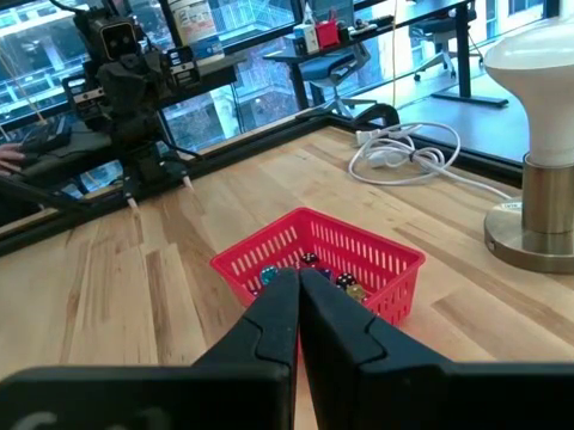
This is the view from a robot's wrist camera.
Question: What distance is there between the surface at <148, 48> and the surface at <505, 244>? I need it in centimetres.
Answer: Approx. 50.8 cm

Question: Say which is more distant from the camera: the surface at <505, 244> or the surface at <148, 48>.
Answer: The surface at <148, 48>

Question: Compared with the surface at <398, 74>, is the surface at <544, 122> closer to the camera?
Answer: Yes

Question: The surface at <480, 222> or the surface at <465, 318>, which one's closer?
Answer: The surface at <465, 318>

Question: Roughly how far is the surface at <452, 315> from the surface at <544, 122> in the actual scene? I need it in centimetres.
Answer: Approx. 15.7 cm

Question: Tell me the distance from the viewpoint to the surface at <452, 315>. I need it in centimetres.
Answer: Approx. 30.5 cm

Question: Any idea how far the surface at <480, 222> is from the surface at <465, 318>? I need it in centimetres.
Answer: Approx. 13.3 cm

